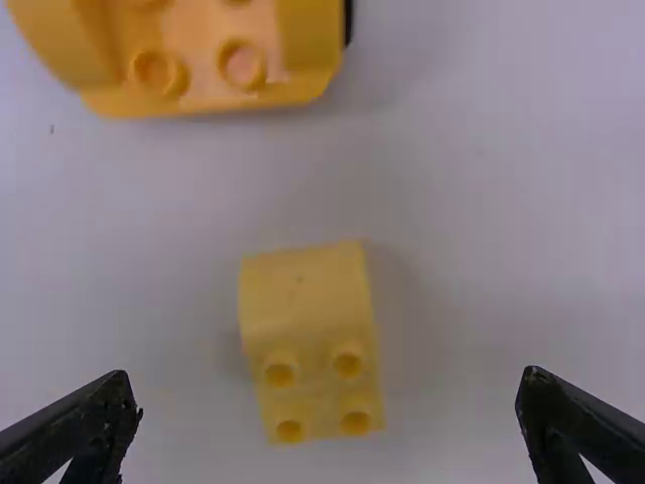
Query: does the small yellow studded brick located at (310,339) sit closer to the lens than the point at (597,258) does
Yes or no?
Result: yes
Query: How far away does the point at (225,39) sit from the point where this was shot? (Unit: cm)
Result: 7.3 centimeters
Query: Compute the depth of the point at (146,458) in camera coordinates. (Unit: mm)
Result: 127 millimeters
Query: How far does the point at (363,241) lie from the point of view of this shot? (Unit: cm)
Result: 10.7 centimeters
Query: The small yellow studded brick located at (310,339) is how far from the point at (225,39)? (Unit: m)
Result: 0.064 meters
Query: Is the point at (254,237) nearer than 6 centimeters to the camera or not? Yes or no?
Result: no
